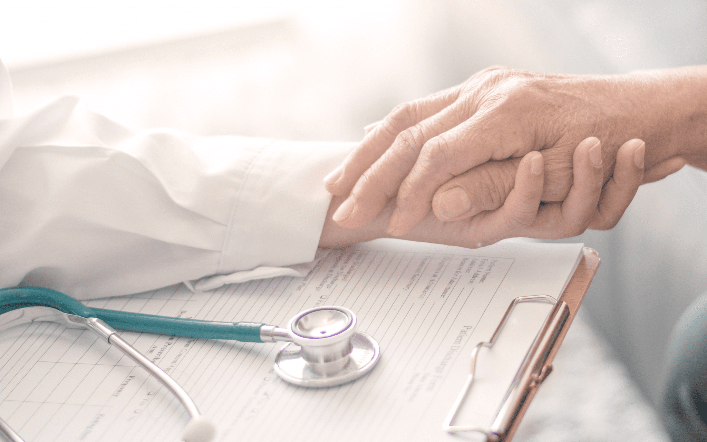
Could you estimate how far the stethoscope chest piece near [325, 349] is from the camera, in millimeters? -> 358
how wide would u say the stethoscope chest piece near [325, 349] is
Answer in millimeters. -> 45
